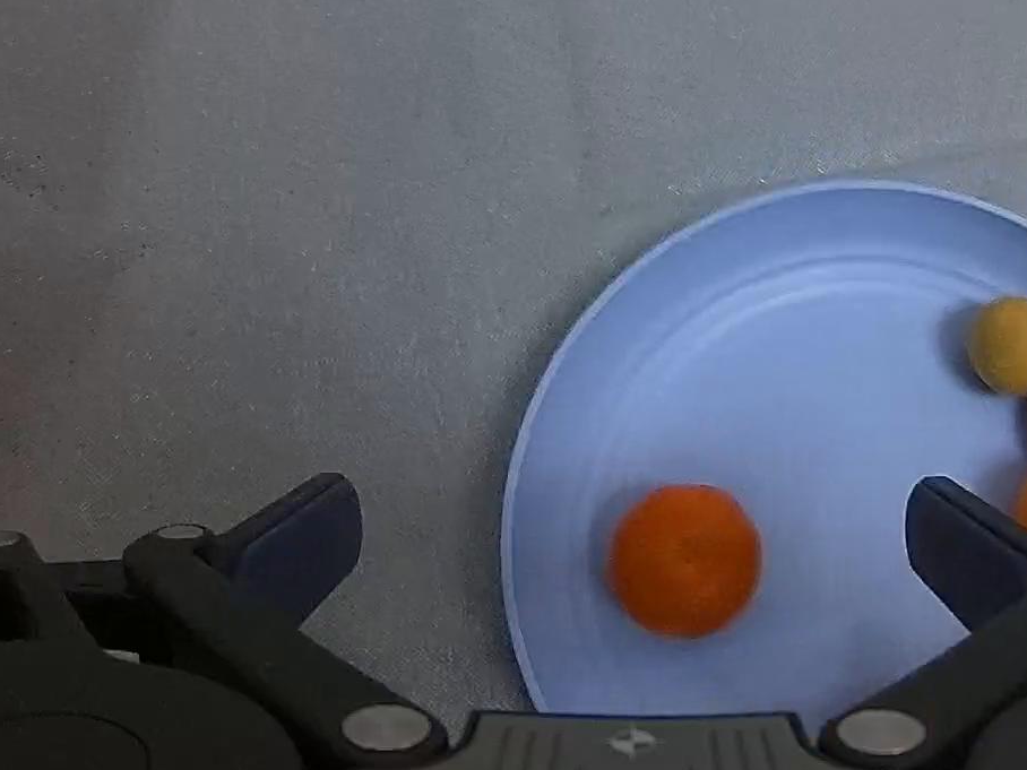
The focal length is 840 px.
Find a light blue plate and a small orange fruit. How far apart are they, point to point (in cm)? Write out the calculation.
Light blue plate: at (779, 354), depth ≈ 23.3 cm
Small orange fruit: at (685, 553), depth ≈ 18.8 cm
Gap in the image plane ≈ 5.1 cm
Depth gap = 23.3 - 18.8 = 4.5 cm
Total distance = sqrt(gap in the image plane^2 + depth gap^2) = sqrt(5.1^2 + 4.5^2) = 6.8 cm
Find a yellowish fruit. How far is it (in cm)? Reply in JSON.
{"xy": [1012, 334], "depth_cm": 21.9}
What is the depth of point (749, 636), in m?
0.200
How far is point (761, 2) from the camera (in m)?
0.305
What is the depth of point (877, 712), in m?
0.062
